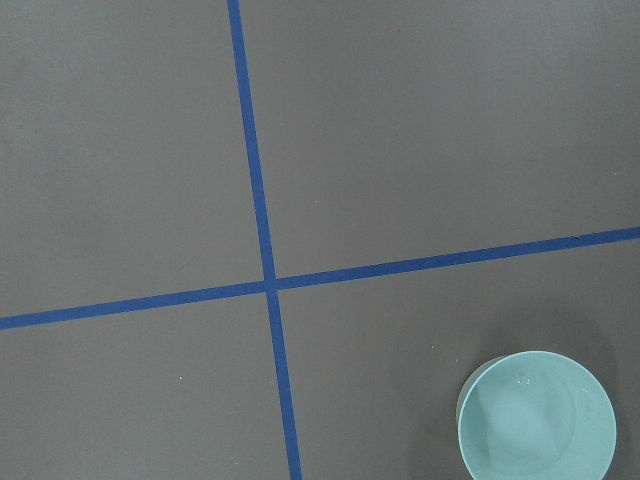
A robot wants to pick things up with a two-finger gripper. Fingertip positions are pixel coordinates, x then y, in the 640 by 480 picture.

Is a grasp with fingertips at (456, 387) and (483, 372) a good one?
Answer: No

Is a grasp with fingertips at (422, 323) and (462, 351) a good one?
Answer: No

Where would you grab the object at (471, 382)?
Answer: [[456, 371], [482, 389]]

